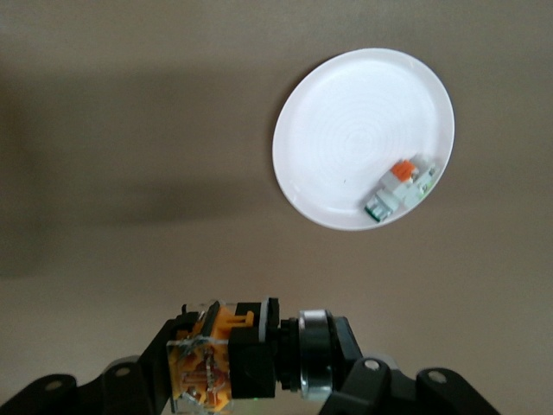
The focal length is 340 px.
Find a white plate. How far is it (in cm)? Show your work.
Pixel: (373, 108)
Opposite edges: (298, 209), (427, 67)
Apparent size = √((427 - 298)² + (209 - 67)²) = 192 px
Actual size ≈ 18.6 cm
Depth = focal length · actual size / apparent size = 340 · 18.6 / 192 = 32.9 cm
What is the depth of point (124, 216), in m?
0.370
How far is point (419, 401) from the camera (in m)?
0.100
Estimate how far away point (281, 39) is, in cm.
30.6
